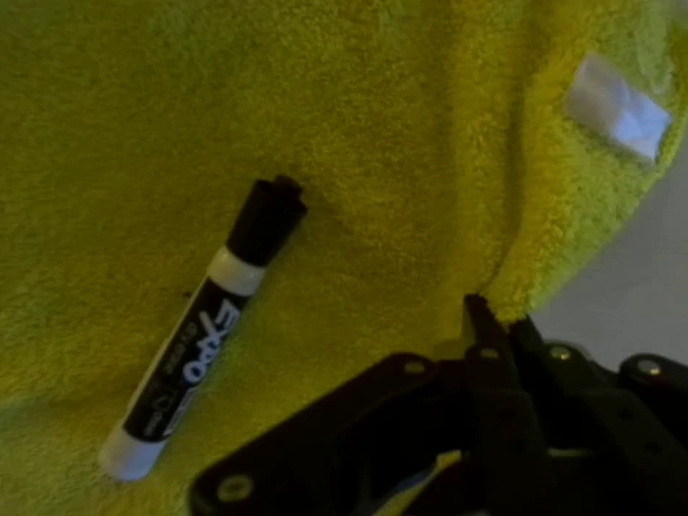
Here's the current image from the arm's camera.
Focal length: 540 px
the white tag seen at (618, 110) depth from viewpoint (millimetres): 145
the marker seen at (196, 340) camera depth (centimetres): 17
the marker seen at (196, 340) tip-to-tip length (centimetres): 12
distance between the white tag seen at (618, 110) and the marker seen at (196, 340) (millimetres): 143
